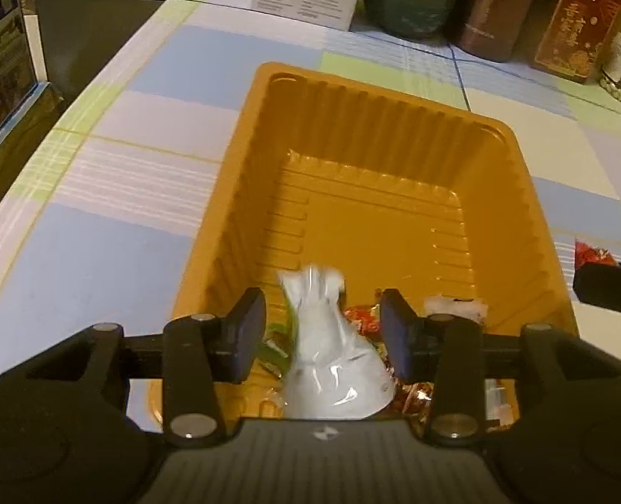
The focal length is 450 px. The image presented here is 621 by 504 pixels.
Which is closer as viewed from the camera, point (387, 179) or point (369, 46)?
point (387, 179)

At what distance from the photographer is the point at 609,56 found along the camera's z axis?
1.854ft

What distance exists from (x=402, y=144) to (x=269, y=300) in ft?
0.566

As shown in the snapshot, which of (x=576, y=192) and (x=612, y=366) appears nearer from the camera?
(x=612, y=366)

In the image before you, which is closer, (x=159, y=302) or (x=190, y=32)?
(x=159, y=302)

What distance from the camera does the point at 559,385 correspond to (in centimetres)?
6.9

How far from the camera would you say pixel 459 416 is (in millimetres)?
66

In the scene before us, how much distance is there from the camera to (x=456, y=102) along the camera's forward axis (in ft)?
1.547

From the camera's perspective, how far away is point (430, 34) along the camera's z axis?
1.772ft

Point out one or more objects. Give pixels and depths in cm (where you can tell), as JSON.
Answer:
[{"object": "orange tray", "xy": [241, 146], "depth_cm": 26.0}, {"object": "white wrapped snack", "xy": [331, 353]}]

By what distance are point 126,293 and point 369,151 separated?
21.8 cm

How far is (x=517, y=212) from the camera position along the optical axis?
29.5 cm

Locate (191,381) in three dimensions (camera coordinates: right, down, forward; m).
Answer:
(-0.021, 0.024, 0.077)

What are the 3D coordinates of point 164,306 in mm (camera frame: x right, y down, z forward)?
(-88, 35, 261)

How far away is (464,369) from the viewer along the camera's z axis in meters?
0.080

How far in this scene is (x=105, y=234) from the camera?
28.2cm

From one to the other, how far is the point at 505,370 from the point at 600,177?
1.507 ft

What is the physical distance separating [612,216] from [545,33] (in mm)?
307
